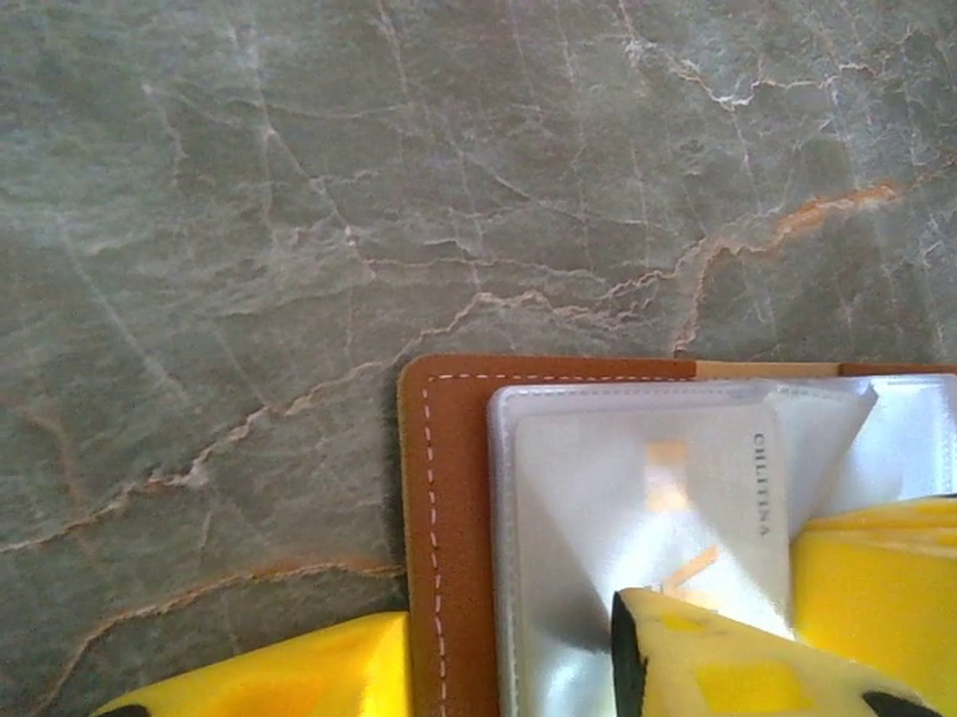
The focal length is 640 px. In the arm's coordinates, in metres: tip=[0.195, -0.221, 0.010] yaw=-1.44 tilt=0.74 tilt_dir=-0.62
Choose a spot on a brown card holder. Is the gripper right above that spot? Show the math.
Brown card holder: pixel (446, 568)
Going straight down, the gripper lands at: (518, 625)
Gap right in the picture ≈ -0.011 m
Gap up in the picture ≈ 0.009 m
Picture right, in the arm's axes = (cos(yaw), sin(yaw)) = (cos(-1.44), sin(-1.44)) = (0.130, -0.991)
Picture up, in the arm's axes = (-sin(yaw), cos(yaw)) = (0.991, 0.130)
Move = gap right × picture right + gap up × picture up = -0.011 × (0.130, -0.991) + 0.009 × (0.991, 0.130) = (0.007, 0.012) m
Goal = tip + move = (0.195, -0.221) + (0.007, 0.012) = (0.202, -0.209) m
Distance to move = √(0.007² + 0.012²) = 0.014 m
Lined up (within 0.02 m)? 0.014 < 0.02, so yes
